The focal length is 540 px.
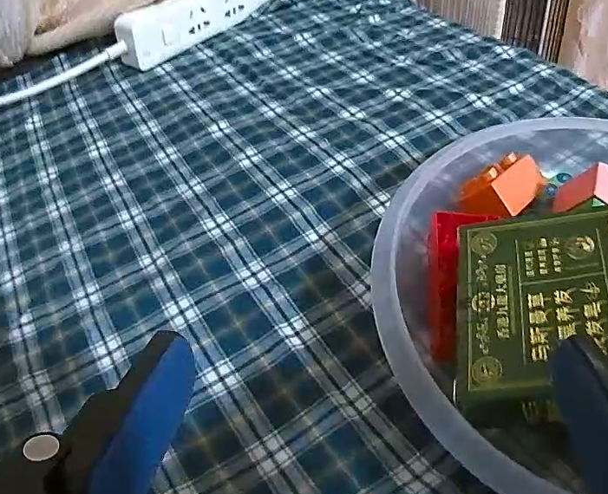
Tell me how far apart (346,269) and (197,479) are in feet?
0.386

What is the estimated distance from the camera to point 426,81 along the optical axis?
1.188 ft

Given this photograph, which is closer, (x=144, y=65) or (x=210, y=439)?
(x=210, y=439)

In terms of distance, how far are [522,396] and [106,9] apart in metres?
0.430

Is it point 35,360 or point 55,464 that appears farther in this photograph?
point 35,360

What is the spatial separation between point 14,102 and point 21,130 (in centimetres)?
5.6

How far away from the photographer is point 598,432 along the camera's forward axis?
3.20 inches

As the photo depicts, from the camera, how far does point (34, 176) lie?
323 millimetres

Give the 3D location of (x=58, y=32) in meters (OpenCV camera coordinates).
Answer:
(-0.228, -0.185, 0.420)

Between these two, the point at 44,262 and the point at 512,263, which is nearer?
the point at 512,263

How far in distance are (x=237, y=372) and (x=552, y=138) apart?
208 millimetres

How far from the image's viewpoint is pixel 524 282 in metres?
0.159

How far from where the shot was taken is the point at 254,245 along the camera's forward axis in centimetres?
26.3

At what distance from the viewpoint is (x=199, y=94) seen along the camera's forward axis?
374 millimetres

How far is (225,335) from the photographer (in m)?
0.228

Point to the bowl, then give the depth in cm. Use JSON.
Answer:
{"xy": [413, 368], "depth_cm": 17.1}

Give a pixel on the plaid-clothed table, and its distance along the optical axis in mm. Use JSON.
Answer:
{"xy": [109, 230], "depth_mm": 281}

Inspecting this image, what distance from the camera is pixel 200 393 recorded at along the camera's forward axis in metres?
0.209

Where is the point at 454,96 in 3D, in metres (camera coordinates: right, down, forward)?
(0.100, -0.100, 0.338)
